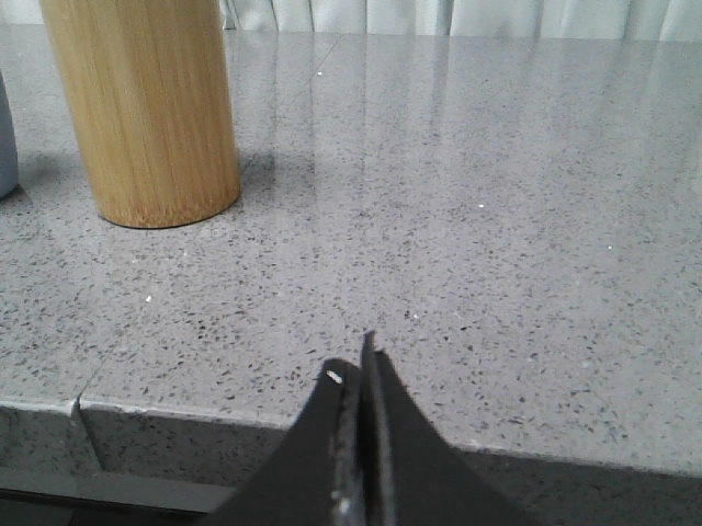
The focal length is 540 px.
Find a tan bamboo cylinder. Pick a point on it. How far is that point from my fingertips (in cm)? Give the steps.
Where the fingertips would meet: pixel (361, 398), depth ~ 11.7 cm
Tan bamboo cylinder: pixel (143, 68), depth ~ 24.2 cm
Forward = object depth - fingertip depth = 24.2 - 11.7 = 12.5 cm
Right of the fingertips ~ -9.4 cm
Down from the fingertips ~ -11.3 cm
Total distance = sqrt(forward**2 + right**2 + down**2) = sqrt(12.5**2 + (-9.4)**2 + (-11.3)**2) = 19.3 cm
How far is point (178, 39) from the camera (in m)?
0.24
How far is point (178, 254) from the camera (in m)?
0.27
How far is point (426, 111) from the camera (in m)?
0.45
